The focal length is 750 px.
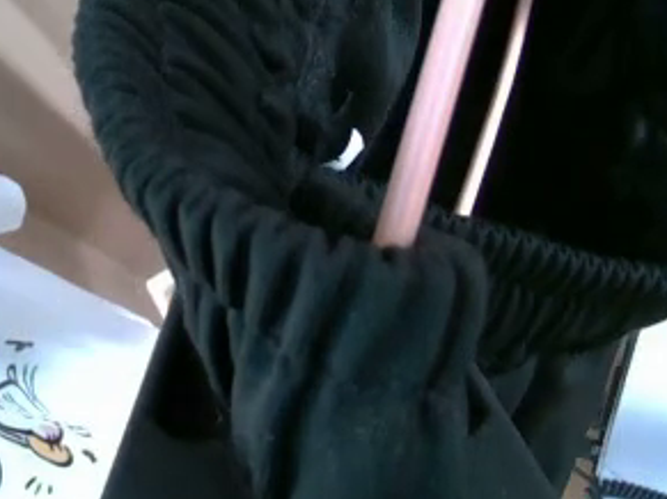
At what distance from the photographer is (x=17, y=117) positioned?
2.890 ft

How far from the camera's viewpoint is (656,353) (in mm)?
1044

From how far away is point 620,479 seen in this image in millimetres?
1024

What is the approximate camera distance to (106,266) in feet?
3.882

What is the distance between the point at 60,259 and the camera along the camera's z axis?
1.063 m

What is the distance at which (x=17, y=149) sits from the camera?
2.956ft

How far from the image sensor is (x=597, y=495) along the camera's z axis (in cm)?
104.6

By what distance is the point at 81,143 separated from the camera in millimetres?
998

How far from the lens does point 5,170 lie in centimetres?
89.5
